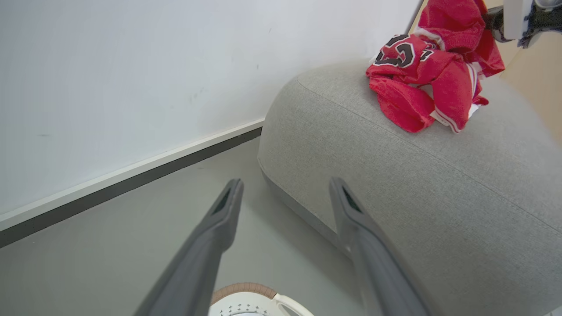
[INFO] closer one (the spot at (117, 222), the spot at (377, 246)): the spot at (377, 246)
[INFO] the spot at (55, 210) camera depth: 40.7 centimeters
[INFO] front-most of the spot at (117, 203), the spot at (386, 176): the spot at (386, 176)
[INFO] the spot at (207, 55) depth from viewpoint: 47.9 centimeters
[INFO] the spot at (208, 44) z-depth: 46.5 centimeters
